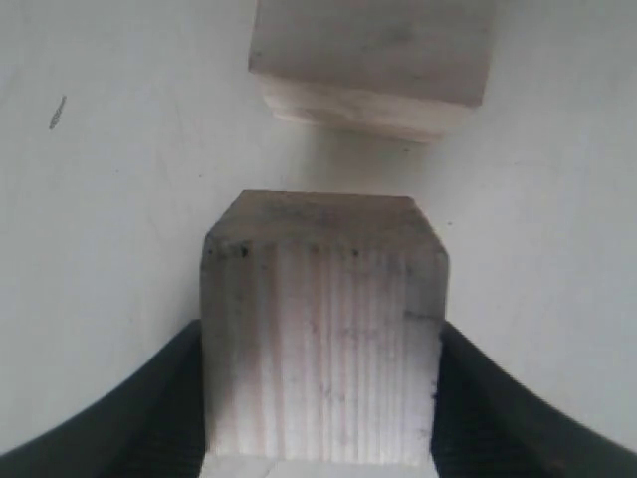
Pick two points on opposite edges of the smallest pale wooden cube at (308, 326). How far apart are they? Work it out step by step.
Real size ~ 4.4 cm
Opposite edges: (204, 322), (438, 333)
Apparent size = sqrt((438 - 204)**2 + (333 - 322)**2) = 234 px
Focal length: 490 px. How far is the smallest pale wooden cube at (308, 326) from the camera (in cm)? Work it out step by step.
Depth = focal length * real size / apparent size = 490 * 4.4 / 234 = 9.2 cm
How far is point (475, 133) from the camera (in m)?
0.183
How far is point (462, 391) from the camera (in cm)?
8.8
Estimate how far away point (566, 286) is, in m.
0.182
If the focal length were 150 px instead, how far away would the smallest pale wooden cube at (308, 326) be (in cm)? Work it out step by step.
Depth = focal length * real size / apparent size = 150 * 4.4 / 234 = 2.8 cm
